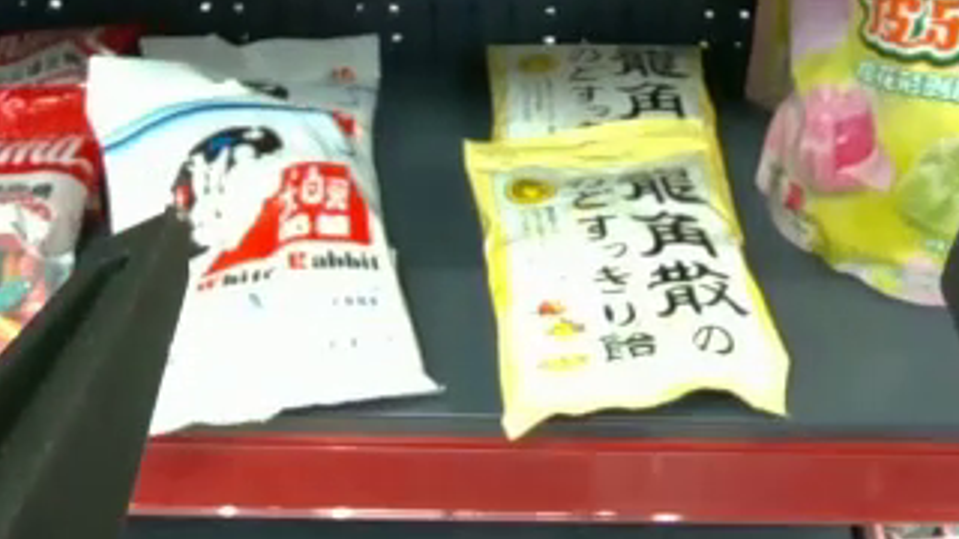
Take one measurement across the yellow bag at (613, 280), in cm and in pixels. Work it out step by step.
Real size ≈ 10.4 cm
Opposite edges: (492, 298), (744, 262)
Size in the image = √((744 - 492)² + (298 - 262)²) = 255 px
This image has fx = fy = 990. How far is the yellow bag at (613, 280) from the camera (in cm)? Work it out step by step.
Depth = focal length × real size / size in the image = 990 × 10.4 / 255 = 40.4 cm
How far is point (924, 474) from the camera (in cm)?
37.9
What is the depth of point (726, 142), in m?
0.493
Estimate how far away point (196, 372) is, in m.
0.355
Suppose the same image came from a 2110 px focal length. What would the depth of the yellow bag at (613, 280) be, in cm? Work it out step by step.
Depth = focal length × real size / size in the image = 2110 × 10.4 / 255 = 86.1 cm
